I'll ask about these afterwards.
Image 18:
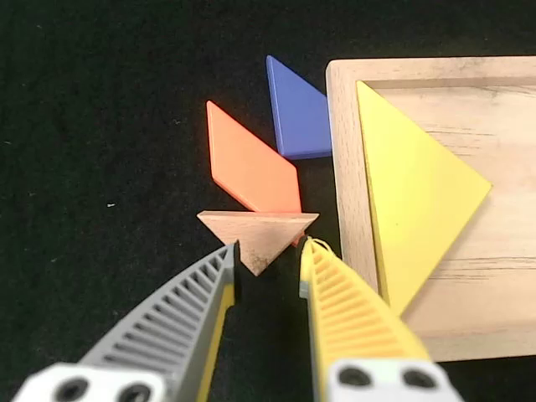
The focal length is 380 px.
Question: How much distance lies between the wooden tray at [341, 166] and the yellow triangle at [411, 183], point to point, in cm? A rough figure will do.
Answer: 3 cm

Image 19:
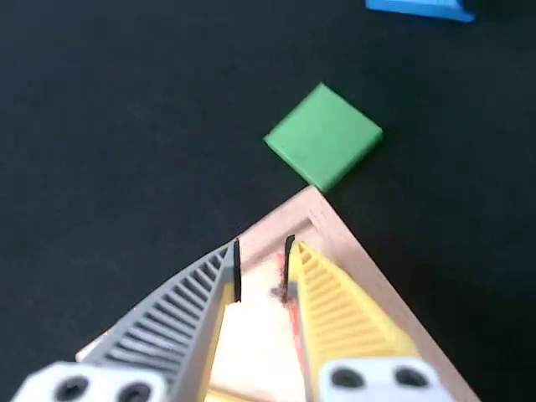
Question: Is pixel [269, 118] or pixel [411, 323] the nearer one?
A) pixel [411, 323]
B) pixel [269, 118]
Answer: A)

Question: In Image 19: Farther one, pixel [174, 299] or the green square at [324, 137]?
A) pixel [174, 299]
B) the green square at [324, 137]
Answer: B)

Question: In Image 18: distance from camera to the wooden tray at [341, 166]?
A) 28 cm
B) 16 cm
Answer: B)

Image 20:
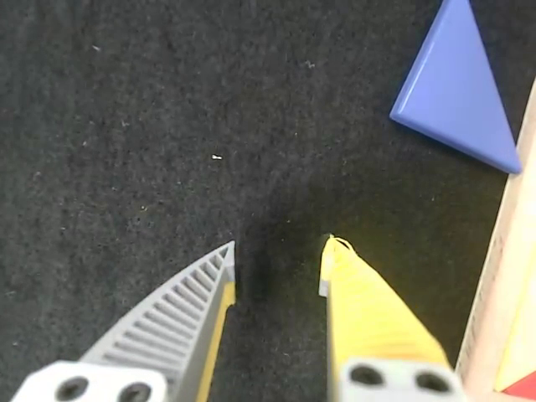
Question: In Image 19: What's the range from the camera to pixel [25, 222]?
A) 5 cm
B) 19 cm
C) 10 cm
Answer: B)

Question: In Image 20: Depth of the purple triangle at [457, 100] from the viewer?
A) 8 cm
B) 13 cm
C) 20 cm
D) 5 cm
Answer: B)

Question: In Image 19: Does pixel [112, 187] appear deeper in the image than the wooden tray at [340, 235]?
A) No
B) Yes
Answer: B)

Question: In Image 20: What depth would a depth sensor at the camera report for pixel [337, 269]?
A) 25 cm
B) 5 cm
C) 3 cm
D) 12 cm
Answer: D)

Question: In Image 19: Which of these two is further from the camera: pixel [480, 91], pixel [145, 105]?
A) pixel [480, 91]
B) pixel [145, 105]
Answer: B)

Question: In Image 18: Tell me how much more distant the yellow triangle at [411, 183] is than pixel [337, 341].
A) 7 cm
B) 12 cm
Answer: A)

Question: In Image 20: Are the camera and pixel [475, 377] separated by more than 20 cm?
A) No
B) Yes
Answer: A)

